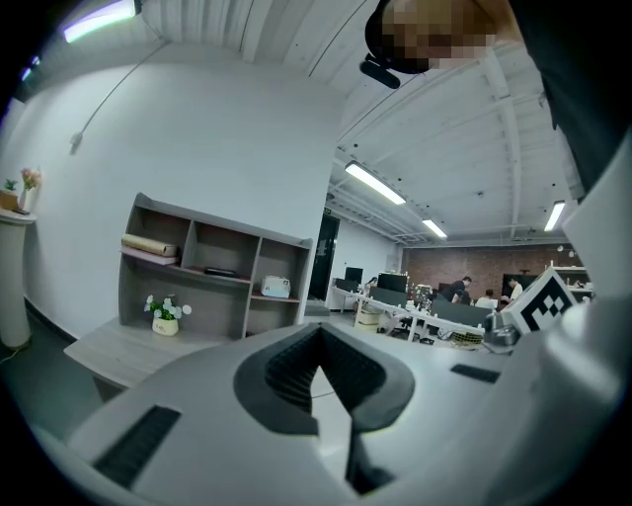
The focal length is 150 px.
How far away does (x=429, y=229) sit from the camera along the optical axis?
3.739 m

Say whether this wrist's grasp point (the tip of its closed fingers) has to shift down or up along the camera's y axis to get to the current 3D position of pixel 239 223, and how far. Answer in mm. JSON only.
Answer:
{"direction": "up", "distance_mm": 195}

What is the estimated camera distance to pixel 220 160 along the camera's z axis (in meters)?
0.613

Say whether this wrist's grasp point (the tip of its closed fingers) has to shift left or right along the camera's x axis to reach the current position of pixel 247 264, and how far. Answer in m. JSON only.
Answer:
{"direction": "left", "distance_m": 0.356}

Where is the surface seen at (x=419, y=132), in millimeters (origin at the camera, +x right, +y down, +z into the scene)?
(1177, -1386, 1231)

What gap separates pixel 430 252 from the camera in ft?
14.117

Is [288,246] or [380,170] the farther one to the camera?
[380,170]

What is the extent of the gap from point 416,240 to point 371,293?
11.003 ft

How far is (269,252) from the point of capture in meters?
0.752

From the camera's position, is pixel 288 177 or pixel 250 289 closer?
pixel 250 289

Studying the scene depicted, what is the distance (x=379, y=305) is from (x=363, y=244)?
2316mm

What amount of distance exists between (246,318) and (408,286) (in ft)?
7.904

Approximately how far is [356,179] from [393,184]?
695mm

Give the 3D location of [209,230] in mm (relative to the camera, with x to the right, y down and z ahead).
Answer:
(-512, -105, 615)

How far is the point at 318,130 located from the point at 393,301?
2507 millimetres

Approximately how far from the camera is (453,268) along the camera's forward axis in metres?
3.555

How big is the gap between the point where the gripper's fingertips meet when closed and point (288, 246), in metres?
0.716

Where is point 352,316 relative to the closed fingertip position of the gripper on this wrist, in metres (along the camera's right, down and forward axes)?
(0.928, 1.669, 3.642)

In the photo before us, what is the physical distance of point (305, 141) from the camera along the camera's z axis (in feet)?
2.766

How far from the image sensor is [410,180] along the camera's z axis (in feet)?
7.035

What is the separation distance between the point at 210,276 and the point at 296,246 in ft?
1.359

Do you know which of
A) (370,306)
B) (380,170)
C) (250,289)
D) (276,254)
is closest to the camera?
(250,289)

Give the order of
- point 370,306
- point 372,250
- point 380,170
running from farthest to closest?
point 372,250
point 370,306
point 380,170

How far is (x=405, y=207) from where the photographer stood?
2666mm

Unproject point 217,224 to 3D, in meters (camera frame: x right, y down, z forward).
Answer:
(-0.410, -0.115, 0.541)

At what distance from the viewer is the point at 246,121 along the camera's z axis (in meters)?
0.655

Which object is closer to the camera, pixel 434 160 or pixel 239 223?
pixel 239 223
